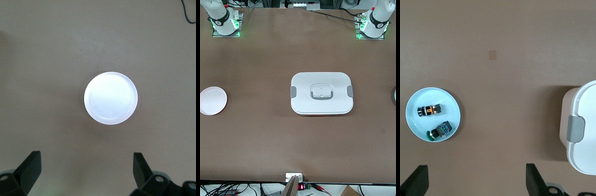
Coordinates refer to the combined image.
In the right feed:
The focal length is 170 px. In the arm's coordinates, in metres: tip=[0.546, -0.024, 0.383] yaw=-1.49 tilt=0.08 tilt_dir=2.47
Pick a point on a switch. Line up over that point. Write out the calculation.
Switch: at (439, 130)
Going straight down, the gripper lands at: (492, 105)
Error right in the image ≈ -0.173 m
Error up in the image ≈ -0.075 m
Image right, in the arm's axes = (cos(yaw), sin(yaw)) = (cos(-1.49), sin(-1.49)) = (0.081, -0.997)
Image up, in the arm's axes = (-sin(yaw), cos(yaw)) = (0.997, 0.081)
Move = error right * image right + error up * image up = -0.173 * (0.081, -0.997) + (-0.075) * (0.997, 0.081) = (-0.089, 0.166) m
Target = tip + move = (0.546, -0.024) + (-0.089, 0.166) = (0.457, 0.142) m
Distance to move = sqrt((-0.089)^2 + 0.166^2) = 0.188 m
Lined up already (within 0.02 m)? 0.188 >= 0.02, so no
